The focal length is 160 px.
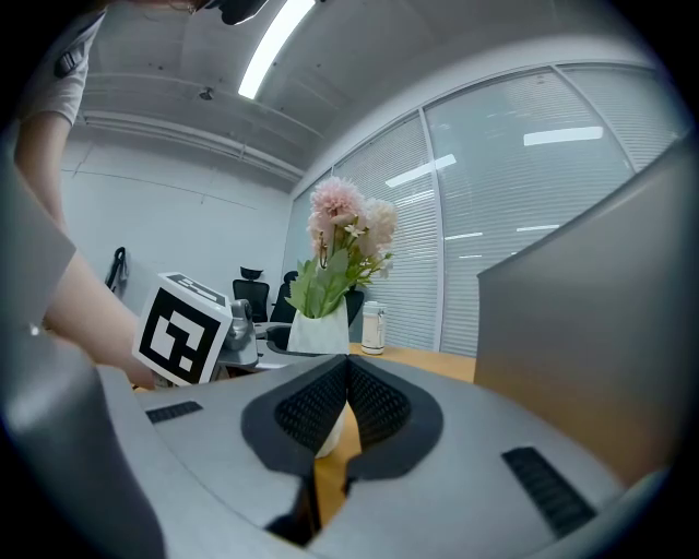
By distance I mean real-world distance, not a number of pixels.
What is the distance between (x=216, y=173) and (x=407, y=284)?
9.846 ft

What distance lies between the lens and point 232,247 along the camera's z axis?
2.02 meters

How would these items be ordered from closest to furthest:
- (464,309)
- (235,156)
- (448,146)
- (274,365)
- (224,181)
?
(274,365), (464,309), (448,146), (235,156), (224,181)

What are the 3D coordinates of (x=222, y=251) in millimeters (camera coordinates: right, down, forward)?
(-1797, -340, 1934)

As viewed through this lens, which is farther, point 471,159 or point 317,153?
point 317,153

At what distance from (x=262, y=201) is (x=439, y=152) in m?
2.50

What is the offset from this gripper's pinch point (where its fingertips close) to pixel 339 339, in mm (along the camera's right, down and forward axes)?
(-5, 9, 49)

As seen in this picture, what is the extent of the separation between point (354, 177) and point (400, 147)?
48.0 cm

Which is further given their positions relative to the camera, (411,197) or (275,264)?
(275,264)

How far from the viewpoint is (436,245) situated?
76.4cm

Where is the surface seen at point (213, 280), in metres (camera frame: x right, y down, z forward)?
(-1.873, 0.054, 1.852)

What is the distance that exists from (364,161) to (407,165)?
0.51 meters

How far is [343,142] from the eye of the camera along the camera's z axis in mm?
1569

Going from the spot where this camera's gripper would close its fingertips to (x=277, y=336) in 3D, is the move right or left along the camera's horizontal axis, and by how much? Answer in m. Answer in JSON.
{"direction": "left", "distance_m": 0.079}

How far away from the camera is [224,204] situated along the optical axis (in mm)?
1942

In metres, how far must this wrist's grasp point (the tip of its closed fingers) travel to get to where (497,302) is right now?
0.14

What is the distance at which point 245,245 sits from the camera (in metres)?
2.13

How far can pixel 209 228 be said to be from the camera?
181.7 cm

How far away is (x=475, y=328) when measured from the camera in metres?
0.59

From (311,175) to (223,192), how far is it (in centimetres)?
136.1

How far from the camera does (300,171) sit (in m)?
2.26

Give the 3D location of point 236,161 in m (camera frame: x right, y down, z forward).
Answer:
(-1.857, -1.859, 2.013)

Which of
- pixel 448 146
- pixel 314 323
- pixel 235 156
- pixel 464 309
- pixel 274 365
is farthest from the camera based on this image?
pixel 235 156

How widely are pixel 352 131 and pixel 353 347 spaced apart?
6.825 feet

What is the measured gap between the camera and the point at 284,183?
2536 mm

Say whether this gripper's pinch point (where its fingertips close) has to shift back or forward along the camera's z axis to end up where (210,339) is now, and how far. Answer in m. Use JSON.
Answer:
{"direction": "back", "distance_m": 0.021}

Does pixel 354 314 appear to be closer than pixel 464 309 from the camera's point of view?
No
